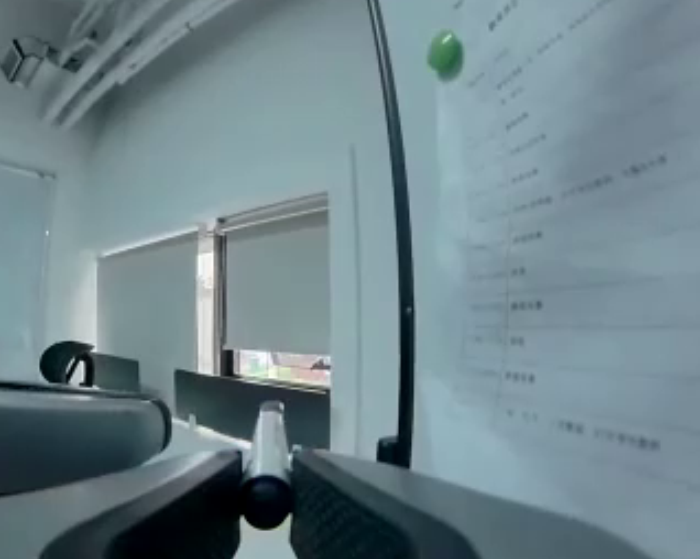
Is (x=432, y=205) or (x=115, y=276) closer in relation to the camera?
(x=432, y=205)

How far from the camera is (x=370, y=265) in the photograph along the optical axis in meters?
1.107

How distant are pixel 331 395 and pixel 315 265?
0.566 metres

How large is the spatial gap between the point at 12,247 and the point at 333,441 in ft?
8.049

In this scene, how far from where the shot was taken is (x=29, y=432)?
6.3 cm

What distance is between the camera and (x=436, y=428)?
0.167 meters

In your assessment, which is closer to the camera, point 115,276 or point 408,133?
point 408,133

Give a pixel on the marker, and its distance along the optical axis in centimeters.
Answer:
(267, 472), 9.6 centimeters

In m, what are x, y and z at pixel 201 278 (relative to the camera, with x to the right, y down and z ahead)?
(-0.785, -0.010, 1.643)

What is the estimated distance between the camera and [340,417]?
1.075 meters

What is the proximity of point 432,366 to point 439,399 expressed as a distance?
2.2 centimetres

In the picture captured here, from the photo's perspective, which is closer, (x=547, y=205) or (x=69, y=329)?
(x=547, y=205)

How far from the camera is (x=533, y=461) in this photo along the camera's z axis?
12.9 centimetres

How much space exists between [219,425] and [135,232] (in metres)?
1.350

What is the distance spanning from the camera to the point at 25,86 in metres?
1.585

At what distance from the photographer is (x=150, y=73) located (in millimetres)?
1859

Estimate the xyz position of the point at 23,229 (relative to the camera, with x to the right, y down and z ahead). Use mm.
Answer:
(-2278, -388, 1624)

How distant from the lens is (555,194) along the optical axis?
148mm
